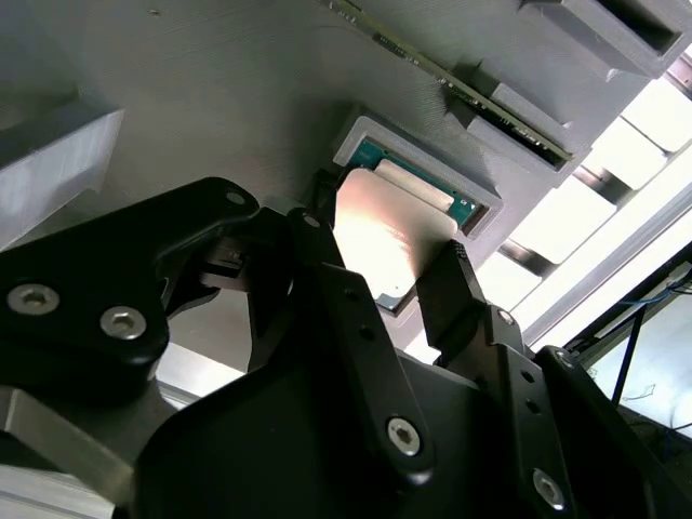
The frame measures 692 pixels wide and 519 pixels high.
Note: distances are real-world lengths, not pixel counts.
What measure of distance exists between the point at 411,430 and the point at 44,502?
334 millimetres

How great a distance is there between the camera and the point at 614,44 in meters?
0.108

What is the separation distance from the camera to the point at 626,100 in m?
0.135

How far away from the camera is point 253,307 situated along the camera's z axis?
11.1 centimetres

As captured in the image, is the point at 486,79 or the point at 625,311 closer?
the point at 486,79

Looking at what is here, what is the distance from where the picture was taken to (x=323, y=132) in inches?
5.65

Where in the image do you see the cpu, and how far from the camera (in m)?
(378, 221), 0.144 m

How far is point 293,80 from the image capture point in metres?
0.135

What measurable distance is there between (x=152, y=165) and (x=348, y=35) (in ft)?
0.265

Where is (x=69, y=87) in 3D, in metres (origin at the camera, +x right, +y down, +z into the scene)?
(-0.089, -0.055, 0.137)

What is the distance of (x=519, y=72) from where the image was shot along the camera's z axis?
0.432 ft

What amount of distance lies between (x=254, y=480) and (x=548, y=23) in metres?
0.138

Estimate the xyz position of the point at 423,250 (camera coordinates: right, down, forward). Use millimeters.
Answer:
(28, -2, 152)

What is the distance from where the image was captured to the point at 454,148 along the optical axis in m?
0.145

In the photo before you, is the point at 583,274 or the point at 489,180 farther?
the point at 583,274

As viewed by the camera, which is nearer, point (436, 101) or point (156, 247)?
point (156, 247)

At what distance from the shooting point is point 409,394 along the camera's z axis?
0.072 metres

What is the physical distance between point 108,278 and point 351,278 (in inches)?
1.87
